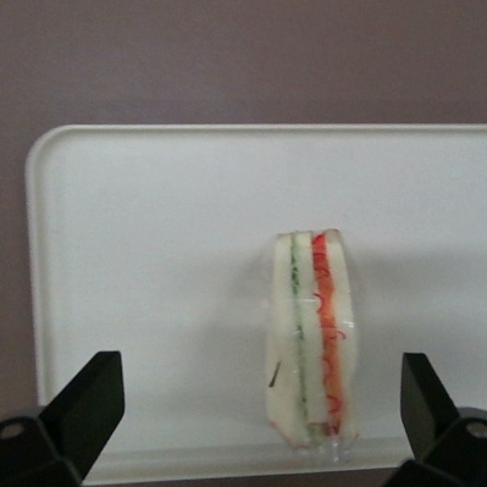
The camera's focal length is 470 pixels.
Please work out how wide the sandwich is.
2.4 inches.

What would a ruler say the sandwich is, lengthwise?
5.7 inches.

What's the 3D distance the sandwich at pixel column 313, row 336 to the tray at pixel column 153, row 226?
5.6 inches.

